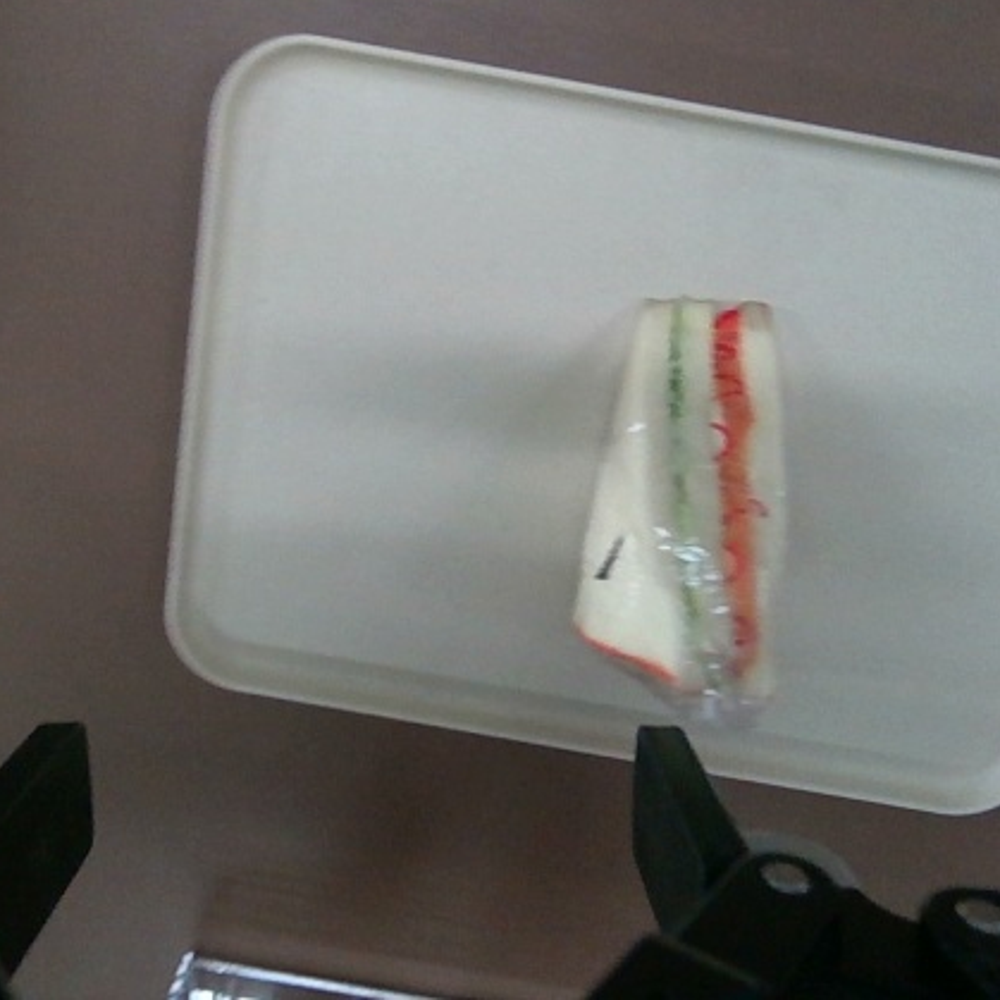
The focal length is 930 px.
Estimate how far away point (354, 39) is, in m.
0.331
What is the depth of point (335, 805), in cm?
42.6
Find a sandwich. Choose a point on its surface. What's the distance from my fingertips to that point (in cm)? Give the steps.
Where the fingertips would meet: at (369, 736), depth ≈ 16.3 cm
Sandwich: at (695, 500), depth ≈ 30.7 cm
Forward = object depth - fingertip depth = 30.7 - 16.3 = 14.4 cm
Right of the fingertips ≈ 9.7 cm
Down from the fingertips ≈ -3.2 cm
Total distance = √(forward² + right² + down²) = √(14.4² + 9.7² + (-3.2)²) = 17.7 cm
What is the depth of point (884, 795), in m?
0.404
